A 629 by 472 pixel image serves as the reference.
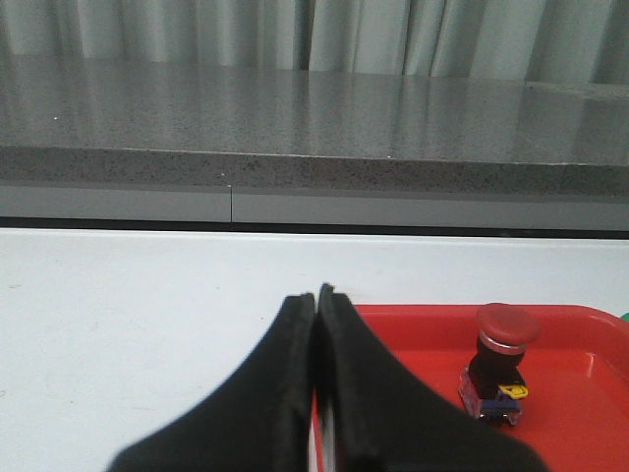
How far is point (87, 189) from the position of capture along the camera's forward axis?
54.2 cm

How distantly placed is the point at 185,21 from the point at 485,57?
0.63 m

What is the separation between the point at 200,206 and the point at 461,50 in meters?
0.72

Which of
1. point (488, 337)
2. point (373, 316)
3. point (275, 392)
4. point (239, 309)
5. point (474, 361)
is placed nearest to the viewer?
point (275, 392)

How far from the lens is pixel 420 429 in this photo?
0.06 metres

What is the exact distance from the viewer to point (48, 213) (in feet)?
1.82

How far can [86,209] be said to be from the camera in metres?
0.56

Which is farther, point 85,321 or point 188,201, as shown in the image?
point 188,201

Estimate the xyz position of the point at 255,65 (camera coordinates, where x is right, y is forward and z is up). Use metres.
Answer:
(-0.131, 1.049, 0.323)

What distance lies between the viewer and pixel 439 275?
0.50 m

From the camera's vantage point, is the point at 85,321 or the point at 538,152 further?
the point at 538,152

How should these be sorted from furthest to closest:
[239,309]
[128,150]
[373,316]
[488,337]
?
[128,150]
[239,309]
[373,316]
[488,337]

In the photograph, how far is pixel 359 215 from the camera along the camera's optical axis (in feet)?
1.90

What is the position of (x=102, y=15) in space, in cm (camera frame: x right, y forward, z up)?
(-43.0, 98.4, 40.2)

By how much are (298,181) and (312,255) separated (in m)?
0.09

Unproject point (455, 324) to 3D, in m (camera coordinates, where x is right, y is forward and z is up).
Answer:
(0.113, 0.392, -0.090)

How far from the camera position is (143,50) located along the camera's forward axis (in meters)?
1.02

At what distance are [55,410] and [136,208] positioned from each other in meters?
0.27

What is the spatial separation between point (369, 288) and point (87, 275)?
0.902ft

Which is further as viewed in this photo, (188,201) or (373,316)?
(188,201)

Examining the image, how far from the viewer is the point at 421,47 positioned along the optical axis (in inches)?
40.03

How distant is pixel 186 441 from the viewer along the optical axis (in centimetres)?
6.1

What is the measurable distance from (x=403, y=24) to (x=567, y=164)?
0.57m
